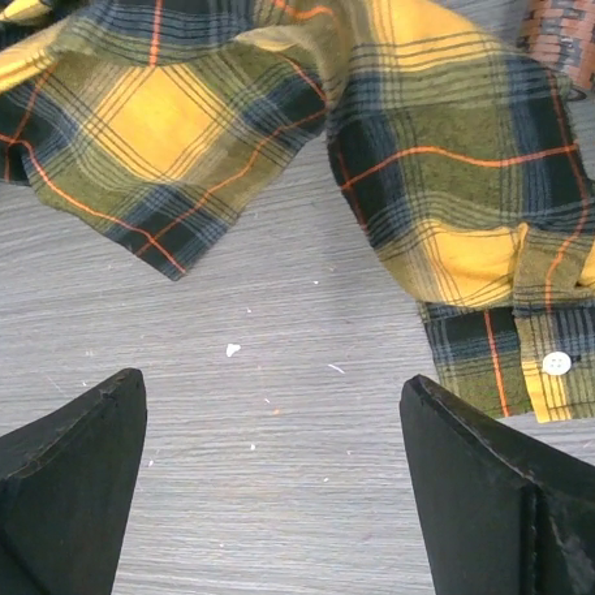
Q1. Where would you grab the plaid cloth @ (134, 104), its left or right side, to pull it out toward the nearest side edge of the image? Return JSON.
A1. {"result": "left"}

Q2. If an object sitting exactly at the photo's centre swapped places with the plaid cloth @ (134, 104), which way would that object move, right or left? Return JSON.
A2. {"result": "left"}

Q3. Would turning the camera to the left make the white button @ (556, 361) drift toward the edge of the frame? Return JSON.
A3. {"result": "yes"}

